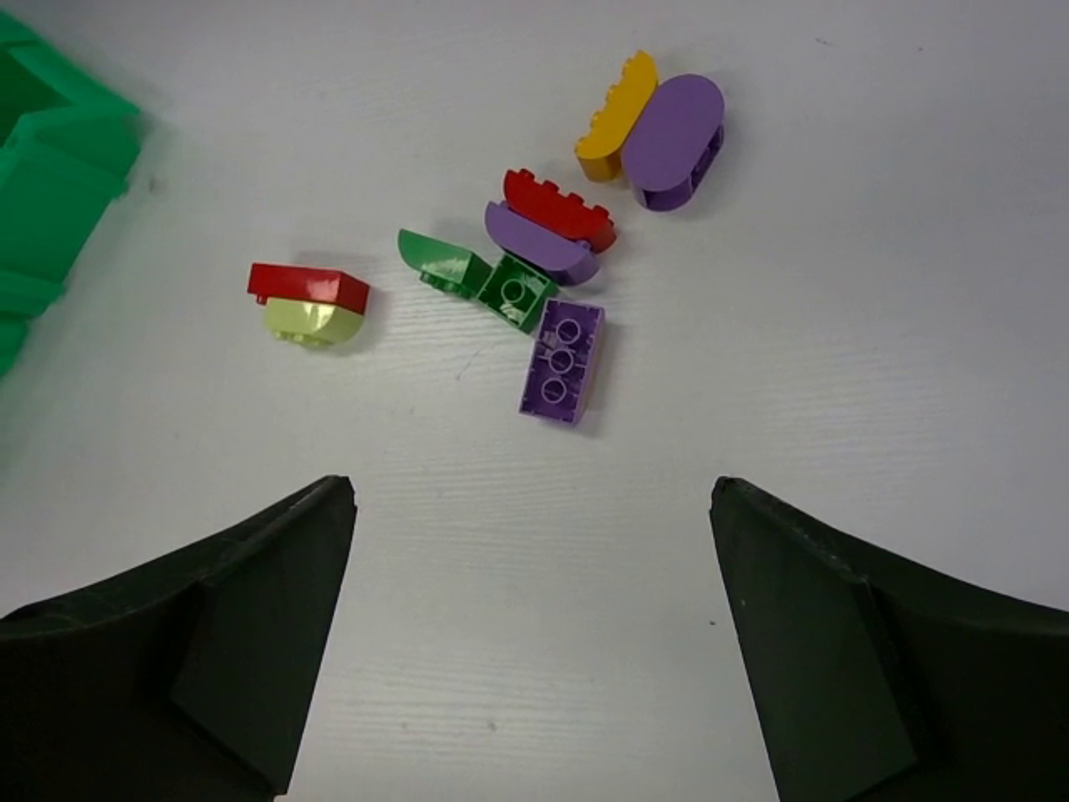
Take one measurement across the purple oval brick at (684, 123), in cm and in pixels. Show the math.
Actual size: about 6.7 cm
Opposite edges: (640, 202), (709, 80)
Size in pixels = sqrt((709 - 640)^2 + (202 - 80)^2) = 140 px
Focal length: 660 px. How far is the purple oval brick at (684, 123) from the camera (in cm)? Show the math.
Depth = focal length * actual size / size in pixels = 660 * 6.7 / 140 = 31.6 cm
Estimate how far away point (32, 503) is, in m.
0.47
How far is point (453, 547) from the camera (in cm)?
37.7
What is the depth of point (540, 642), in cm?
35.8
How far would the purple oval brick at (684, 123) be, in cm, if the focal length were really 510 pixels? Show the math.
Depth = focal length * actual size / size in pixels = 510 * 6.7 / 140 = 24.4 cm
